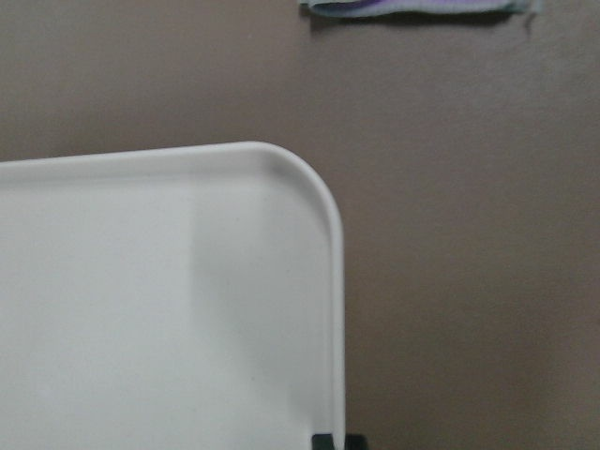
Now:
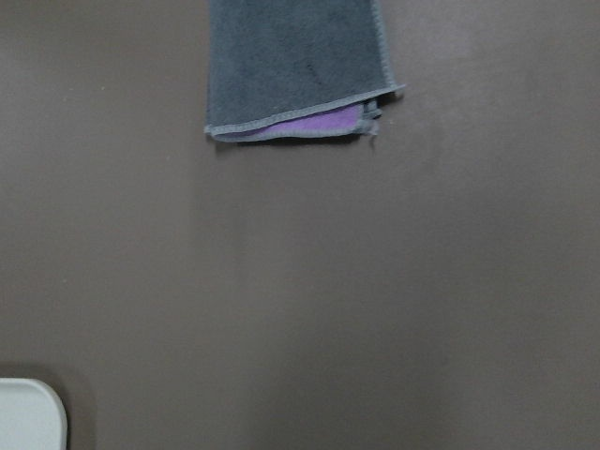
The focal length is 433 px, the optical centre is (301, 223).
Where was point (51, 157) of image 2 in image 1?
[111, 30]
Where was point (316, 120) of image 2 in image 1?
out of view
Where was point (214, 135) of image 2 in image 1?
[312, 6]
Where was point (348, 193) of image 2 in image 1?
[484, 94]
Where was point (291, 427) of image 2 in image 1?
[377, 372]
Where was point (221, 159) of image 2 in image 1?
[318, 40]
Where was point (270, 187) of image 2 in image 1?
[378, 80]
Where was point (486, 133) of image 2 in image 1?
out of view
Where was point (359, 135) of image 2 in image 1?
[510, 14]
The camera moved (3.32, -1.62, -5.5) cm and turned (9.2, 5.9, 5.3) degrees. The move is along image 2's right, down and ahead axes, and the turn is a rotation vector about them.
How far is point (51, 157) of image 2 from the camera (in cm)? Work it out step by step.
Same point in image 1: (111, 30)
Lens distortion: small
Without the rotation = (111, 30) rotated by (-9.2, -5.9, -5.3) degrees = (53, 121)
Parallax in y = 121 - 157 = -36 px
Pixels from centre = 121 - 223 = -102 px
Depth = (focal length × move down - pixels from centre × move ahead) / parallax = (433 × (-1.62) - (-102) × (-5.5)) / (-36) = (-701.46 - 561) / (-36) = -1262.46 / (-36) = 35.1 cm
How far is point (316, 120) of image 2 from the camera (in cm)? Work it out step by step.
Same point in image 1: out of view, so can't triangulate
Depth by eye ≈ 29.5 cm
